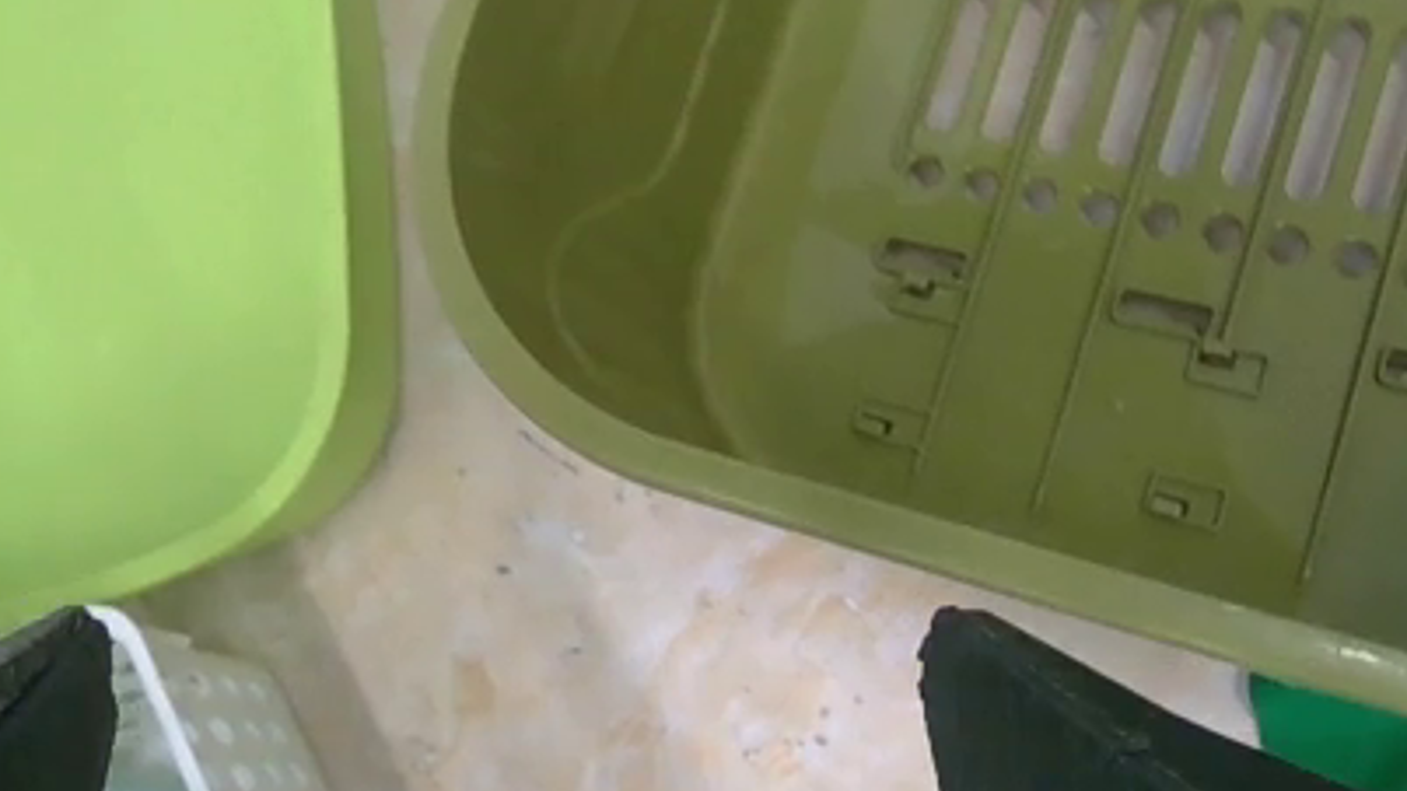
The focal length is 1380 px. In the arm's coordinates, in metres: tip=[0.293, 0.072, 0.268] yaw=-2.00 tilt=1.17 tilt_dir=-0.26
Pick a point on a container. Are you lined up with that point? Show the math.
Container: pixel (1044, 106)
Where the gripper would land, going straight down: (873, 746)
Error right in the image ≈ 0.061 m
Error up in the image ≈ 0.172 m
Image right, in the arm's axes = (cos(yaw), sin(yaw)) = (cos(-2.00), sin(-2.00)) = (-0.416, -0.909)
Image up, in the arm's axes = (-sin(yaw), cos(yaw)) = (0.909, -0.416)
Move = error right · image right + error up · image up = 0.061 · (-0.416, -0.909) + 0.172 · (0.909, -0.416) = (0.131, -0.127) m
Target = tip + move = (0.293, 0.072) + (0.131, -0.127) = (0.424, -0.055) m
Distance to move = √(0.131² + (-0.127)²) = 0.182 m
Lined up (within 0.02 m)? 0.182 ≥ 0.02, so no
